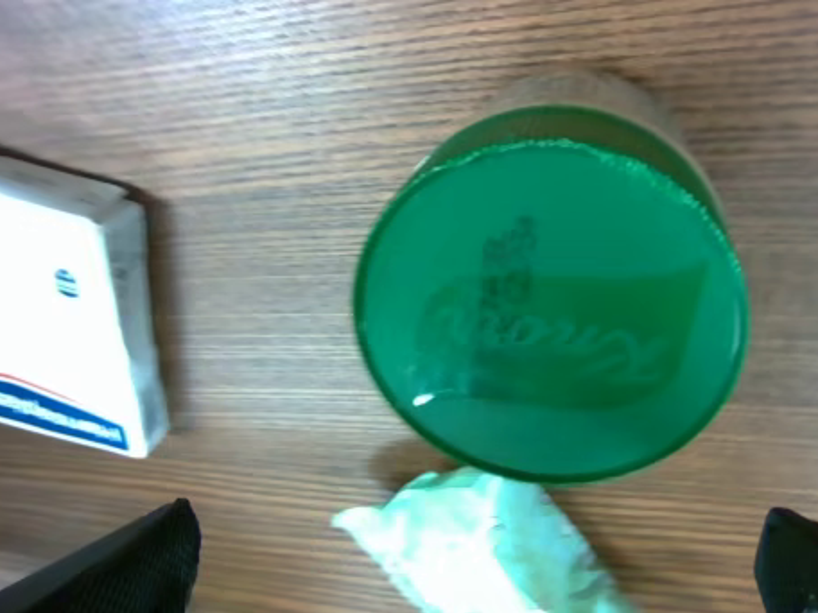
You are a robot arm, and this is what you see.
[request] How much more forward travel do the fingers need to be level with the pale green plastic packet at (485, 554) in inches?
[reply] 2.9 inches
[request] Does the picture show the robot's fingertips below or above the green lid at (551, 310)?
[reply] below
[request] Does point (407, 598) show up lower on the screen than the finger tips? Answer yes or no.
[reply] yes
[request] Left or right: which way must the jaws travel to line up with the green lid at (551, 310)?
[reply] right
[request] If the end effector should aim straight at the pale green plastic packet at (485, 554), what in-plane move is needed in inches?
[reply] 0.1 inches right; 3.2 inches down
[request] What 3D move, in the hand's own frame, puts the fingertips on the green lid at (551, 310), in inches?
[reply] 0.5 inches right; 1.3 inches up; 0.5 inches forward
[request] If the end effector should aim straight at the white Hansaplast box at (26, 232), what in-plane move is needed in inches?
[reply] 5.7 inches left; 0.8 inches up
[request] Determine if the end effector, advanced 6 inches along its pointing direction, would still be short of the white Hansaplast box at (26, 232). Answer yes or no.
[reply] no
